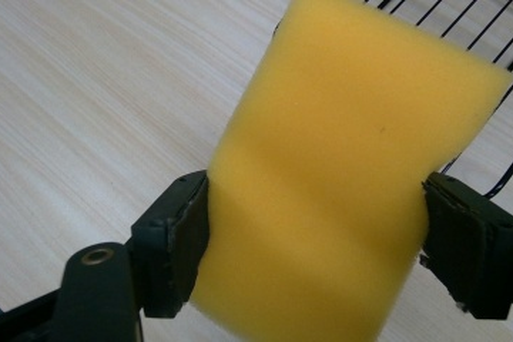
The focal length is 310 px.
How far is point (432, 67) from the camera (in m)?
0.09
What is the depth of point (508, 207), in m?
0.21
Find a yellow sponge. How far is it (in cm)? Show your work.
Location: (369, 100)
Edges: (226, 128), (425, 231)
Size in pixels = sqrt((425 - 226)**2 + (231 - 128)**2) = 224 px
Real size ~ 6.8 cm
Distance = focal length * real size / size in pixels = 310 * 6.8 / 224 = 9.4 cm
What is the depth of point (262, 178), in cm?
9.2
